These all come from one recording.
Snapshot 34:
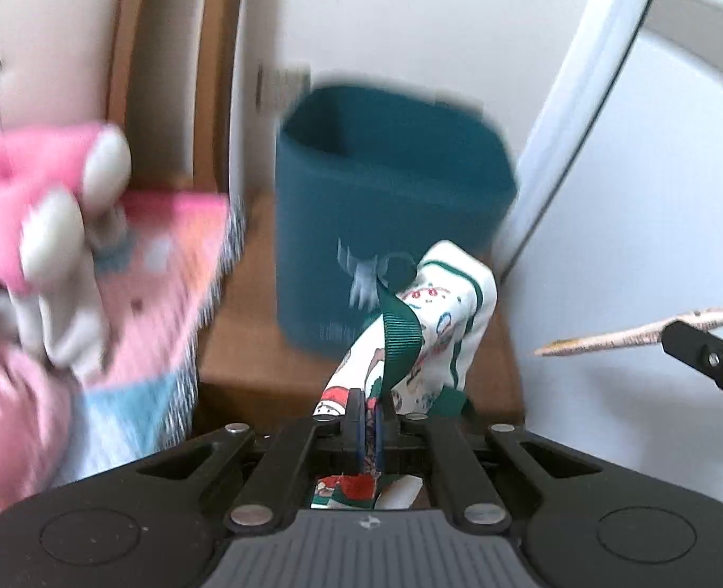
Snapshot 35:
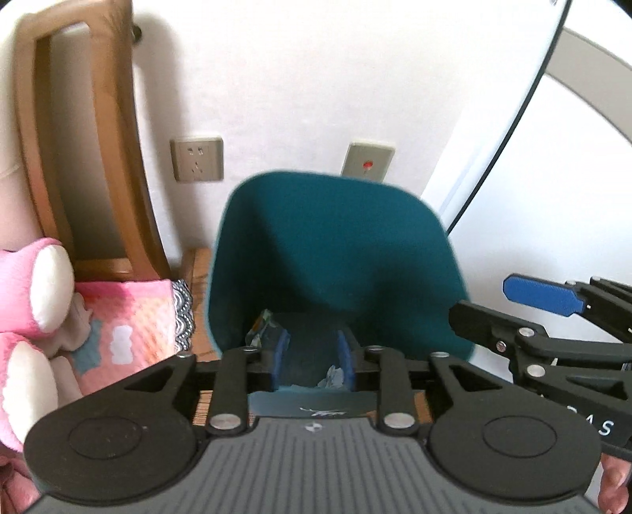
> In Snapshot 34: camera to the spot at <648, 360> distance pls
Roughly 37.3 cm.
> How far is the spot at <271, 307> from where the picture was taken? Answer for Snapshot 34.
I'd say 53.7 cm.
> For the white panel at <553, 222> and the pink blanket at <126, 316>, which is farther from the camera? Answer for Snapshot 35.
The pink blanket lies farther out.
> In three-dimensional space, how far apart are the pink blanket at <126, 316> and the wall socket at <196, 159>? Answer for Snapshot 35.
Around 28.8 cm.
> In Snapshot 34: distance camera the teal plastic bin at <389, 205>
Roughly 28.4 cm.
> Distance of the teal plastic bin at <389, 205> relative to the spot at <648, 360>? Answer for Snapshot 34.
Roughly 36.0 cm.
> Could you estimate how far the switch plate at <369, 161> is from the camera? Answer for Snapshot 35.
The switch plate at <369, 161> sits about 45.6 cm away.
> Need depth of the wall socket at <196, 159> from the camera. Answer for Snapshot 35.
It's roughly 38.4 cm from the lens.
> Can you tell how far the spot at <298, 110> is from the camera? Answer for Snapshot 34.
Depth: 34.1 cm.
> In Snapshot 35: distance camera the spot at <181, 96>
Approximately 29.4 cm.
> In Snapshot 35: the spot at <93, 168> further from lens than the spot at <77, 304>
no
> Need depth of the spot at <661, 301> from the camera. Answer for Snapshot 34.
Looks like 36.4 cm.
